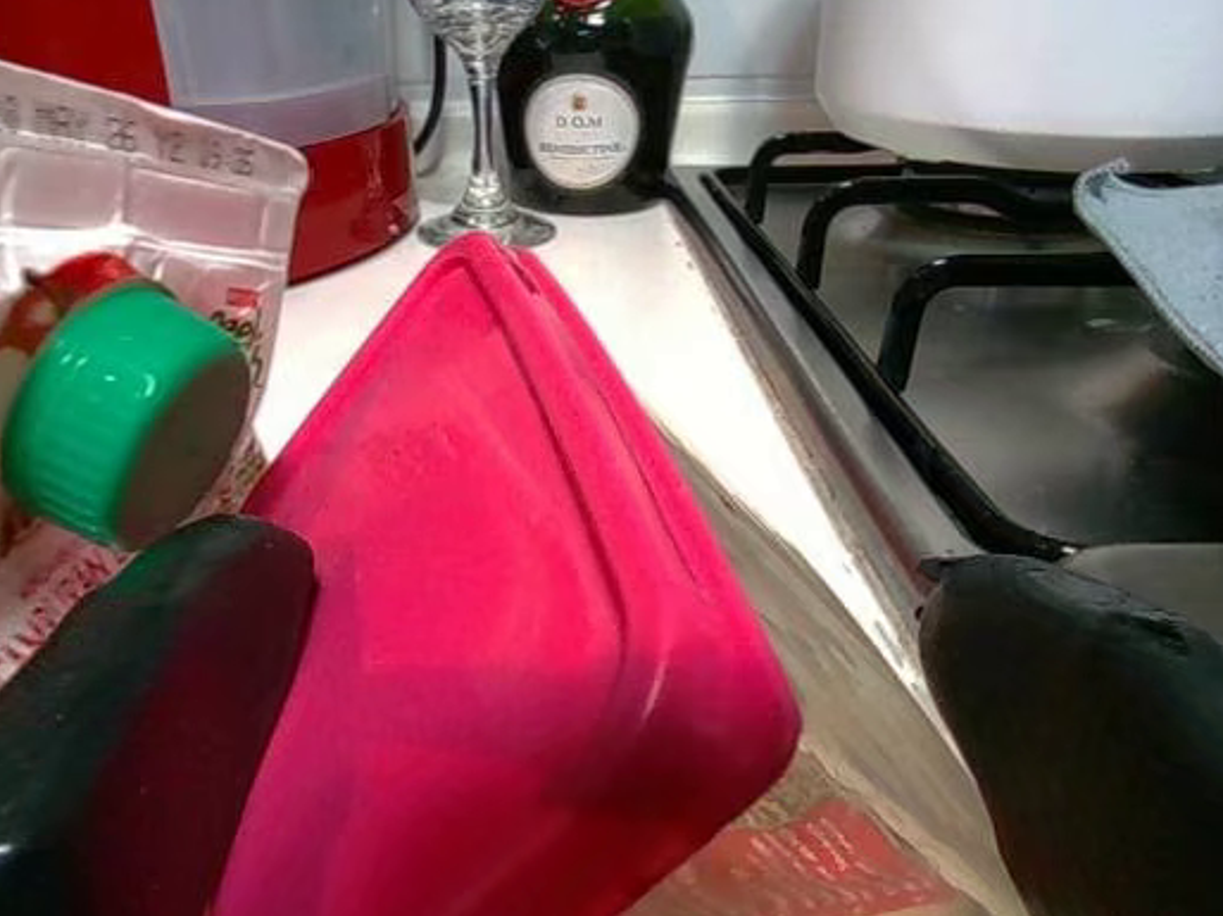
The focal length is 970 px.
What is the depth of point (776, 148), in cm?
42.6
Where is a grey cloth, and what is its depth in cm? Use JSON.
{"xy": [1214, 253], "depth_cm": 24.7}
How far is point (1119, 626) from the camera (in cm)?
7.4
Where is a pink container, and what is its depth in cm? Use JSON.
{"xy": [536, 705], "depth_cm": 7.8}
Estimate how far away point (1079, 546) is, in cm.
18.7
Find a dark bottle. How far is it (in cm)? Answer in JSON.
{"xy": [591, 77], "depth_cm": 44.9}
